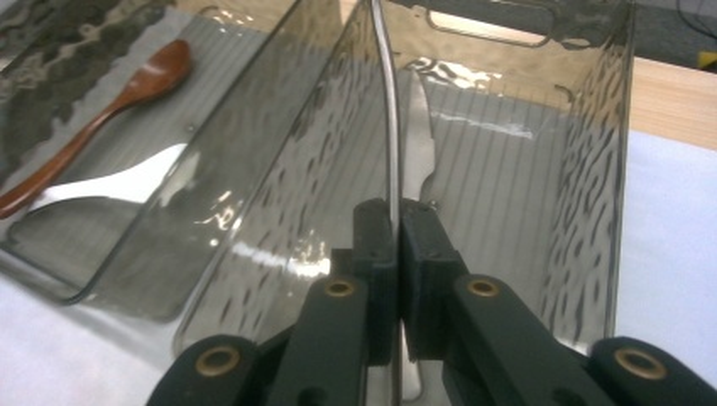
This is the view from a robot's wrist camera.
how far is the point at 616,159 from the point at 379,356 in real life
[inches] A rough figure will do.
6 inches
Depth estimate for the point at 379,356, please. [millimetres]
78 millimetres
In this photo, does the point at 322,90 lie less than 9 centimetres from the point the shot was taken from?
no
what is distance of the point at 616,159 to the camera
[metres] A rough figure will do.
0.17 metres
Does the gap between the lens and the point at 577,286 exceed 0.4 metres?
no
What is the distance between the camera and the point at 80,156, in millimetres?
272 millimetres
